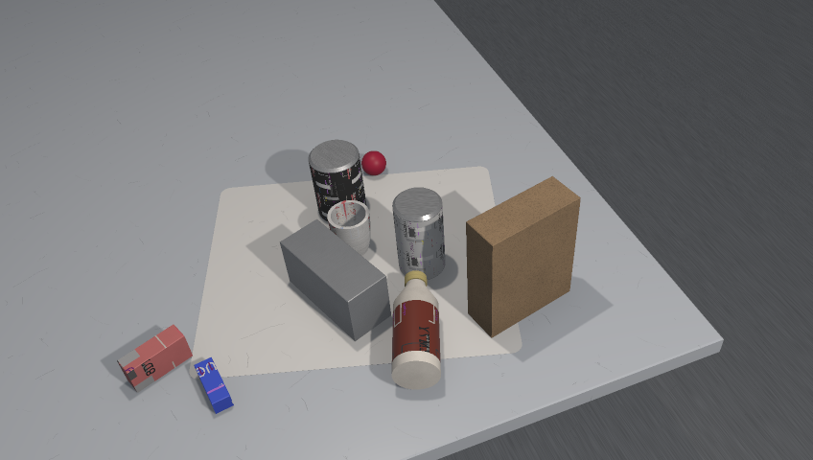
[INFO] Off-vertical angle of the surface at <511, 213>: 90 deg
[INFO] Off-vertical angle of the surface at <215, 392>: 90 deg
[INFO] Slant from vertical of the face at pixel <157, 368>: 0 deg
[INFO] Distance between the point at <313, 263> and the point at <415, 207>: 0.15 meters
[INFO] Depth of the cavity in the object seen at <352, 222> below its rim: 0.06 meters
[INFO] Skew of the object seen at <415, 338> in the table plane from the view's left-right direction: 90 deg
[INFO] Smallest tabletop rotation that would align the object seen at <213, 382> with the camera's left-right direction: 60 deg
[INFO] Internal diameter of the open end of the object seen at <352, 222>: 0.05 meters
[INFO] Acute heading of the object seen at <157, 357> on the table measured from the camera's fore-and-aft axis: 52 deg
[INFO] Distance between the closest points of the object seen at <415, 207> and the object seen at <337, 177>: 0.10 meters
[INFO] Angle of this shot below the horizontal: 44 deg
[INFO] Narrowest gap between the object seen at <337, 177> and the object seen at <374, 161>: 0.04 meters
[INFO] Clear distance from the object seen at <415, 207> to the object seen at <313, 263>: 0.06 meters
